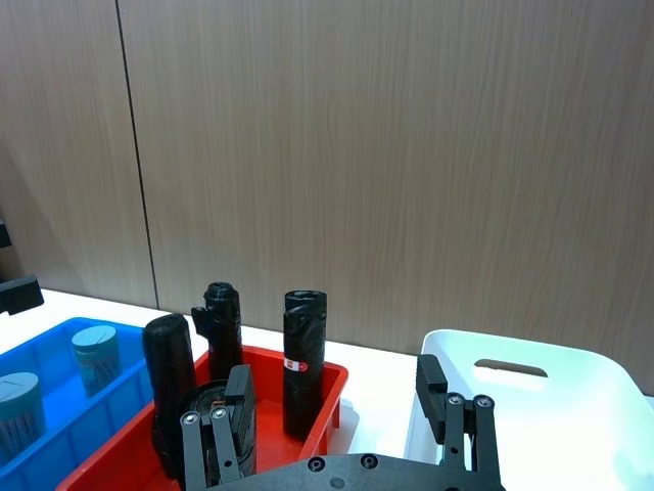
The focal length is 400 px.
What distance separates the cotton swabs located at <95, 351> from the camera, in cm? Approx. 47.9 cm.
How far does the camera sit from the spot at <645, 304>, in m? Approx. 0.501 m.
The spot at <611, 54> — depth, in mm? Approx. 435 mm.
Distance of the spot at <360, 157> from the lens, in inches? Approx. 21.7 in.
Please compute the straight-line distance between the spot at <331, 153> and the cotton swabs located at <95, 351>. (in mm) Approx. 391 mm.
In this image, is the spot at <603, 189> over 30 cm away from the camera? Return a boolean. True
